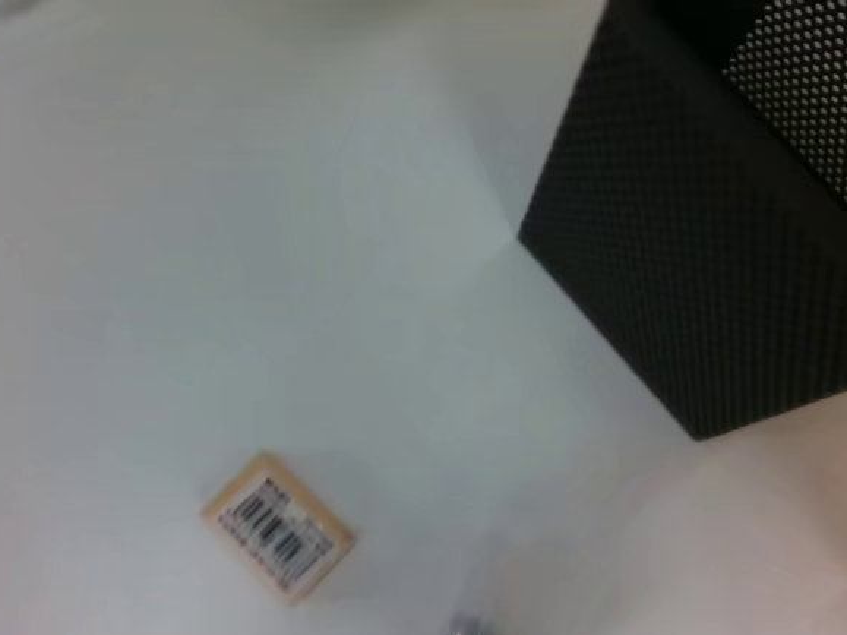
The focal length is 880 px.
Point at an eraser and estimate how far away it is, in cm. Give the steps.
Position in the image: (278, 528)
Edge pixels: (232, 480), (325, 575)
Size in pixels = √((325 − 232)² + (575 − 480)²) = 133 px
Actual size ≈ 3.2 cm
Depth = focal length × actual size / size in pixels = 880 × 3.2 / 133 = 21.2 cm
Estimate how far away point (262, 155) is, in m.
0.239
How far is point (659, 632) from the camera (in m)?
0.212
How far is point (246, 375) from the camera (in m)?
0.226
